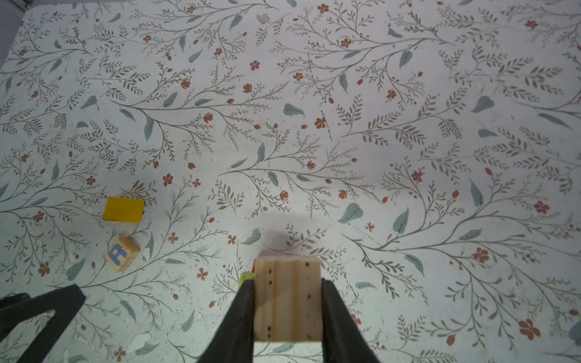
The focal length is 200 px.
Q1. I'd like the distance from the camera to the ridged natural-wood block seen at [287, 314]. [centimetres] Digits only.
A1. 8.5

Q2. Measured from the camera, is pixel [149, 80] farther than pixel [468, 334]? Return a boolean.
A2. True

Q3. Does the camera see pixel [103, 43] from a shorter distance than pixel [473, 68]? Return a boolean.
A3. False

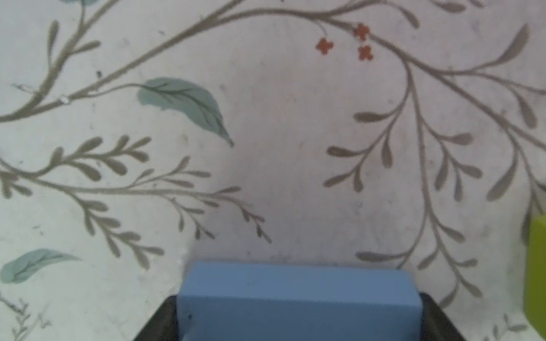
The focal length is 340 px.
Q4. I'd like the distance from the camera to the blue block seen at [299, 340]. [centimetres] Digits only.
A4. 8.8

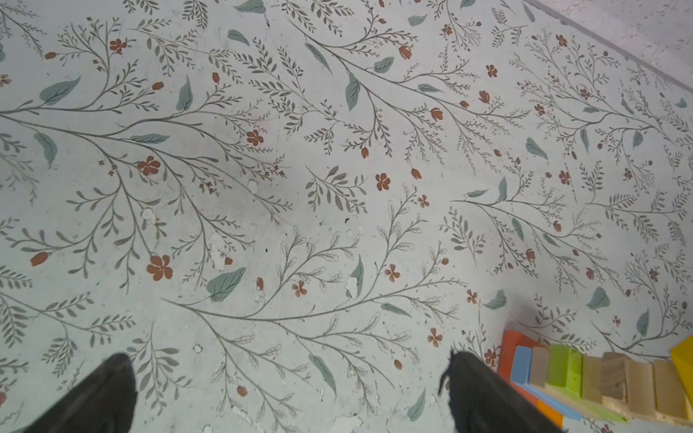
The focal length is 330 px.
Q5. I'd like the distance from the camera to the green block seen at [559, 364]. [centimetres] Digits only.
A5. 29.5

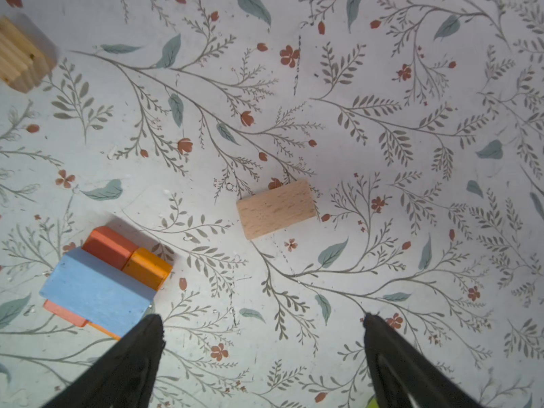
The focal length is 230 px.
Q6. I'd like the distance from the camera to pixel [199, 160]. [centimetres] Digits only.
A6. 17.9

